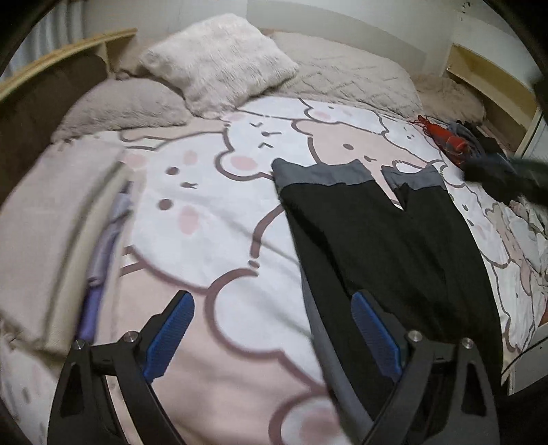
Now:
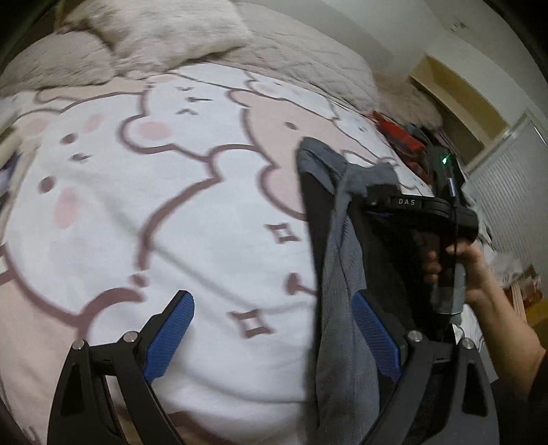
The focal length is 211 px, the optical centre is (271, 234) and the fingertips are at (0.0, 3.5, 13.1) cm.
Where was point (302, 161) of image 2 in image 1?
[362, 176]
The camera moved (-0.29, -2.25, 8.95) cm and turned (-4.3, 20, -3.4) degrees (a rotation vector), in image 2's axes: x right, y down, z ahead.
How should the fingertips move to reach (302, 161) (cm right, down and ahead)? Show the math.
In image 1: (362, 176)
Lens distortion: too large to triangulate
Estimated depth ≈ 28.5 cm
Right of the camera ≈ 4.4 cm
Down from the camera ≈ -10.4 cm
From the fingertips = (right, down, depth) − fingertips = (4.4, -10.4, 28.5) − (0.0, 3.5, 13.1) = (4.4, -13.9, 15.4) cm
Between the fingers? no
